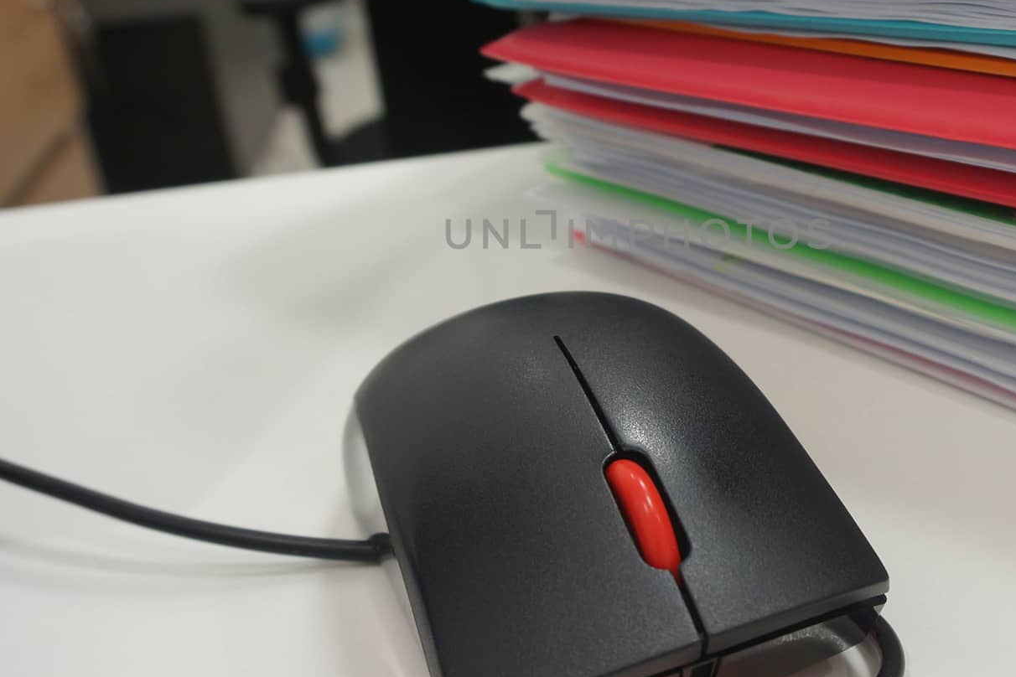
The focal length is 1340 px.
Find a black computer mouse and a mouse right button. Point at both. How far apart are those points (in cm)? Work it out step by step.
Black computer mouse: pixel (603, 530), depth ≈ 18.2 cm
Mouse right button: pixel (726, 477), depth ≈ 19.2 cm
Difference across the image ≈ 1.8 cm
Depth difference = 19.2 - 18.2 = 1.0 cm
Straight-line distance = √(difference across the image² + depth difference²) = √(1.8² + 1.0²) = 2.1 cm
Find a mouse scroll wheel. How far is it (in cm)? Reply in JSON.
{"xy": [644, 513], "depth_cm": 18.5}
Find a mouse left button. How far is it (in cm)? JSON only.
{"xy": [514, 524], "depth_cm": 18.4}
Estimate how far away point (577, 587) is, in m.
0.175
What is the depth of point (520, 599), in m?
0.174
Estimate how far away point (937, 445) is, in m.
0.232
